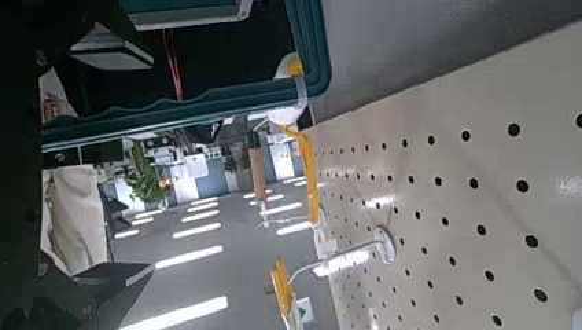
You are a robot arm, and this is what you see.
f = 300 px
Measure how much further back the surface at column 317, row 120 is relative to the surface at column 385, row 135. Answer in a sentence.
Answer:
Depth difference is 21.6 cm.
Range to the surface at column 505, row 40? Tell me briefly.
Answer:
Maybe 16.7 cm.
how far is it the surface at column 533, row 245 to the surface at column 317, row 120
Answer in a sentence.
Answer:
I'd say 35.1 cm.
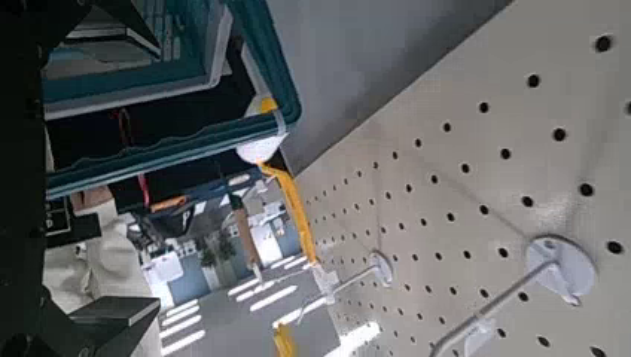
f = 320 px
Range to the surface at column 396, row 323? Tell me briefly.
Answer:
Maybe 34.0 cm.
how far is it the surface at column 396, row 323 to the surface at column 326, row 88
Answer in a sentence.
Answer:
I'd say 26.8 cm.
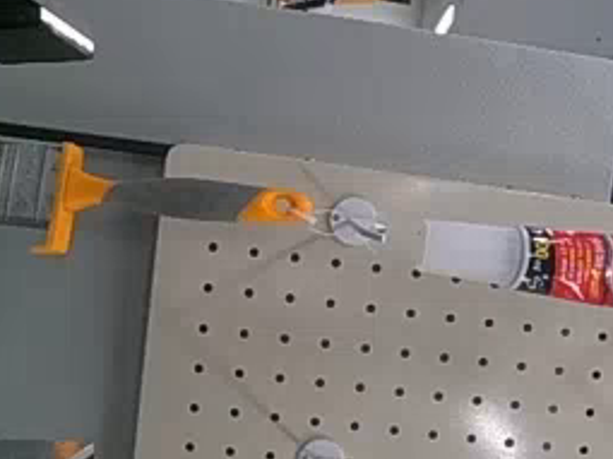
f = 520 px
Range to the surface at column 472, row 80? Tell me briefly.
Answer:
Maybe 38.9 cm.
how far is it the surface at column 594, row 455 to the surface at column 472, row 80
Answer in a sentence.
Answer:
I'd say 29.5 cm.
